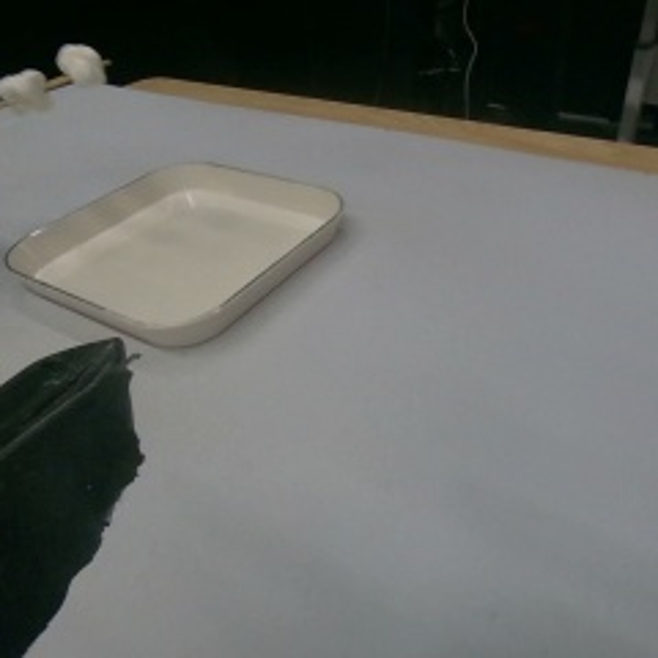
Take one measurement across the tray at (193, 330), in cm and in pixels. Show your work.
Real size: about 15.7 cm
Edges: (72, 309), (317, 186)
Size in the image = sqrt((317 - 72)^2 + (309 - 186)^2) = 274 px
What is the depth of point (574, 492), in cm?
20.4
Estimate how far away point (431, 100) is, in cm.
181.4
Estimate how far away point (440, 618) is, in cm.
17.3
